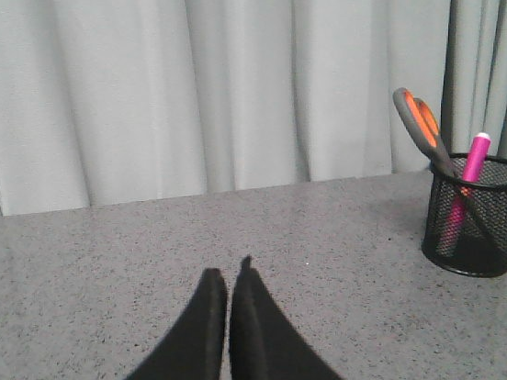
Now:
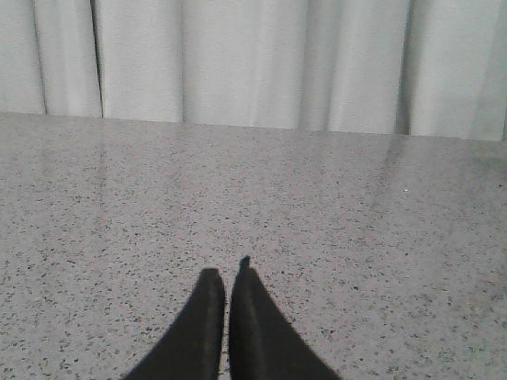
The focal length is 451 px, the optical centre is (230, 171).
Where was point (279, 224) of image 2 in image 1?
hidden
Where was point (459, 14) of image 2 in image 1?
[337, 68]
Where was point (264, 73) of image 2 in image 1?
[164, 147]
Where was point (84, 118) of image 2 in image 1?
out of view
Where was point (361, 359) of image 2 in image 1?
out of view
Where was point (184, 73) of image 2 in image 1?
[83, 153]
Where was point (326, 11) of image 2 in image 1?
[215, 78]
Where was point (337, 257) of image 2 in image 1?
hidden
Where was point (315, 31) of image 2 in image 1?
[208, 97]
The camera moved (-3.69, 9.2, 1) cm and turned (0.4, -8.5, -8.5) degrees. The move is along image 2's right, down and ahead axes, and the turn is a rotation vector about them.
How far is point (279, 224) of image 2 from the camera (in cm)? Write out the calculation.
Match in image 1: hidden, so can't triangulate
Estimated depth ≈ 35.9 cm
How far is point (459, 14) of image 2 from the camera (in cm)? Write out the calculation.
Match in image 1: (337, 68)
Lens distortion: small
Corrected for the turn = (337, 68) rotated by (-0.4, 8.5, 8.5) degrees = (425, 89)
Parallax in y = 89 - 14 = 75 px
Pixels from centre = 89 - 171 = -82 px
Depth = (focal length × move down - pixels from centre × move ahead) / parallax = (451 × 9.2 - (-82) × 1) / 75 = (4149.2 - (-82)) / 75 = 4231.2 / 75 = 56.4 cm
